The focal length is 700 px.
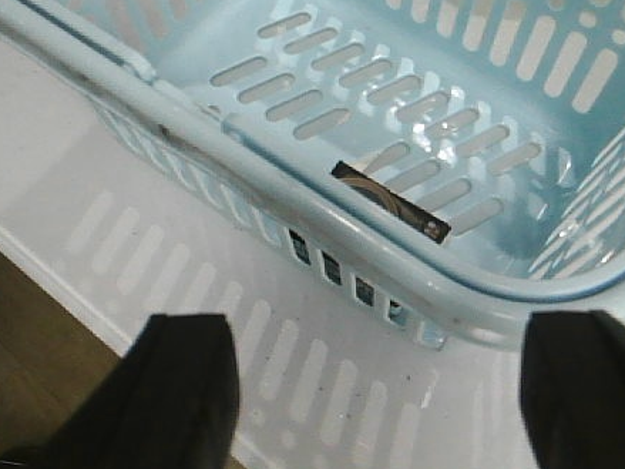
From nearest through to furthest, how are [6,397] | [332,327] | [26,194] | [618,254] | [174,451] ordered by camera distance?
[174,451] < [618,254] < [332,327] < [26,194] < [6,397]

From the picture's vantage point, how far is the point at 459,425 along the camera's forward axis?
0.367 meters

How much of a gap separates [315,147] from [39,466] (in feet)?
1.154

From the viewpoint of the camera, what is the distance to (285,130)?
43.0 centimetres

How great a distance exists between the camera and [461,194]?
1.343 ft

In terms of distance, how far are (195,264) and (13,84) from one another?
0.173 meters

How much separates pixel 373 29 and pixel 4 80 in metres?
0.238

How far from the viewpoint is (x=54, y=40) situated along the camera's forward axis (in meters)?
0.241

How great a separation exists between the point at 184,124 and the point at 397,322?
0.192 meters

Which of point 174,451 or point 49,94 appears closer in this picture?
point 174,451

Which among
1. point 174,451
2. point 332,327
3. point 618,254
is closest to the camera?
point 174,451

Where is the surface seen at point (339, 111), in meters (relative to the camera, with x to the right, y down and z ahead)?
(0.017, -0.077, 0.434)

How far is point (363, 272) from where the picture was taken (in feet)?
0.695

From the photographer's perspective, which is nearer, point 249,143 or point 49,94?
point 249,143

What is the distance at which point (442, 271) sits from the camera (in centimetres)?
20.1

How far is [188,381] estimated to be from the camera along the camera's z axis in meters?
0.096

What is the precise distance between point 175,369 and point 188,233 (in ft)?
1.046

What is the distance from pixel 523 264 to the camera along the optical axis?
39.1 cm

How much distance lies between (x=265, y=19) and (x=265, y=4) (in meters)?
0.012

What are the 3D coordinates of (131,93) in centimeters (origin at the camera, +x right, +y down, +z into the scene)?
(-5.8, -4.5, 22.8)

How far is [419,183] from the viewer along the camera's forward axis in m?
0.413

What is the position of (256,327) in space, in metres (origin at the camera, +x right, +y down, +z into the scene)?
(-0.030, 0.050, 0.390)

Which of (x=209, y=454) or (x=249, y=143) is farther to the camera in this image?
(x=249, y=143)
